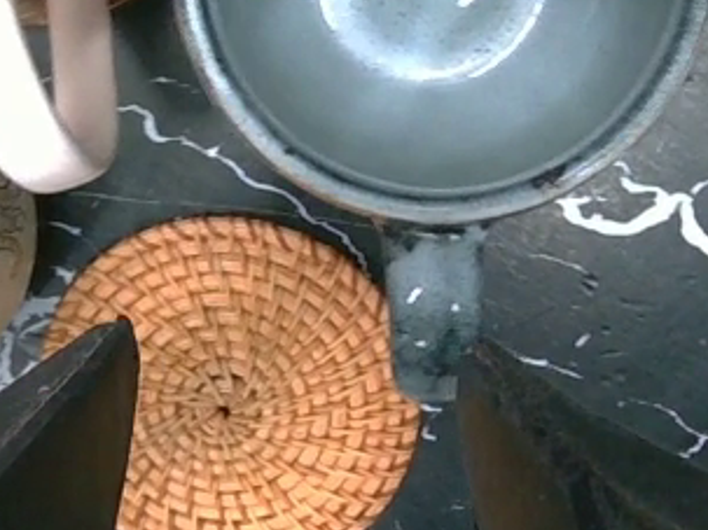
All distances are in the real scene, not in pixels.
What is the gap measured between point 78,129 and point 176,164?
6.9cm

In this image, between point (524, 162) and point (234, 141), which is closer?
point (524, 162)

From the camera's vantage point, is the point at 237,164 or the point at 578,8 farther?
the point at 237,164

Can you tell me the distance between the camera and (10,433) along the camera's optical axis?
0.313 ft

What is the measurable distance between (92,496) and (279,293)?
0.414 feet

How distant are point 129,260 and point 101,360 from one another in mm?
121

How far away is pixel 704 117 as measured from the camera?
231mm

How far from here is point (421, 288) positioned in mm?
157

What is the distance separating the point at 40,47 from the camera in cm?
23.2

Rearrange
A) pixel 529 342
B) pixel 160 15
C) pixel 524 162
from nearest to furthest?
1. pixel 524 162
2. pixel 160 15
3. pixel 529 342

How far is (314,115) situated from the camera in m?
0.155

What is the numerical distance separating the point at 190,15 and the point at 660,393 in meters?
0.175

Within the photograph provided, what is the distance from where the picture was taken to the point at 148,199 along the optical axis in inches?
9.57

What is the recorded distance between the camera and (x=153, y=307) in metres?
0.246

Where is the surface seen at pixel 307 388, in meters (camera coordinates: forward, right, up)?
(0.252, -0.013, -0.034)

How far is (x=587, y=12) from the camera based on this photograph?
0.505 feet

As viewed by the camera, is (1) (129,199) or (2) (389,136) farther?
(1) (129,199)

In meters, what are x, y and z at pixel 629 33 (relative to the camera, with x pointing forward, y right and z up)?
(0.146, 0.043, 0.037)

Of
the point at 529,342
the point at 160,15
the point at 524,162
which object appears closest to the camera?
the point at 524,162

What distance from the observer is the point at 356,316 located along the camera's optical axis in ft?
0.803

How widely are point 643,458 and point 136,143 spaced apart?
176 millimetres

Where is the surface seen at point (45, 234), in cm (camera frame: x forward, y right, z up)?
(24.7, -8.5, 0.8)

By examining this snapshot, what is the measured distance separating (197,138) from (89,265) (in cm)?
4.5
